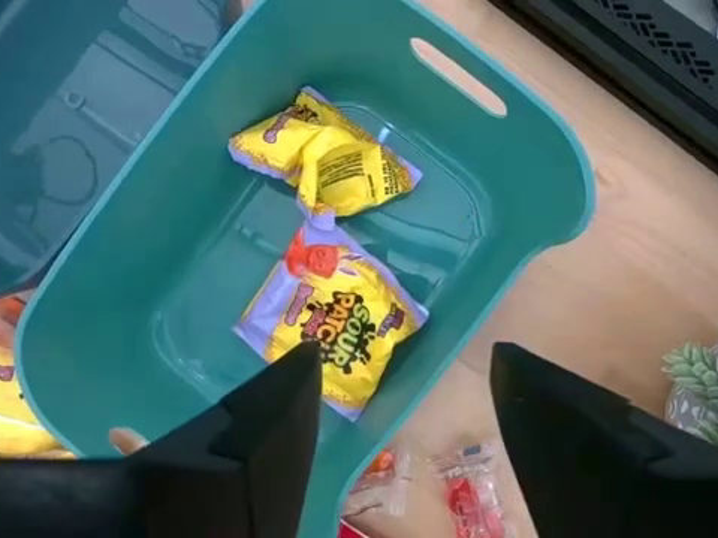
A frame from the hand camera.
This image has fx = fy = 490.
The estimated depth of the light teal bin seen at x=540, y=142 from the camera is 18.2 centimetres.
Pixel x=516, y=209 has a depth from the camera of 21.9 centimetres.
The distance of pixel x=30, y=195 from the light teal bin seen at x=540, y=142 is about 25.0 centimetres.
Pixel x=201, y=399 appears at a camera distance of 24.7 centimetres.
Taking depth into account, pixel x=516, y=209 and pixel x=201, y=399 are 18.1 centimetres apart.
